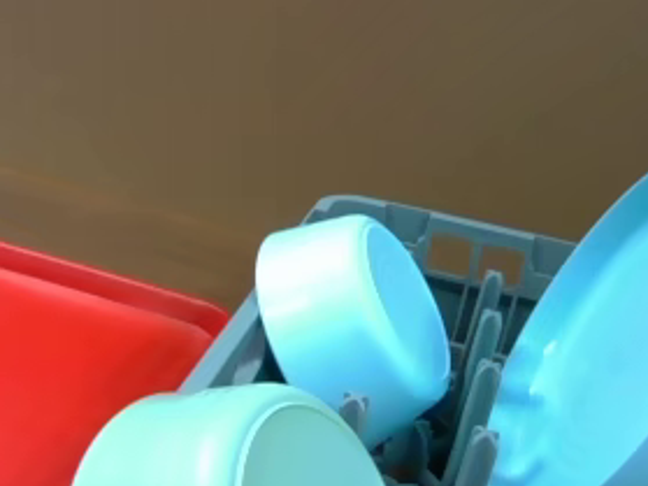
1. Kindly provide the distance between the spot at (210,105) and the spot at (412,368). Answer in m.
approximately 0.376 m
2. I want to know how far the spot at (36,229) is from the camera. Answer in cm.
approximately 60.1 cm
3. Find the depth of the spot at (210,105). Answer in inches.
approximately 25.2 in
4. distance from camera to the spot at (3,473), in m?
approximately 0.350 m
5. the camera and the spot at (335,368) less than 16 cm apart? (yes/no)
no
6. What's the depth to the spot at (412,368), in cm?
approximately 33.3 cm
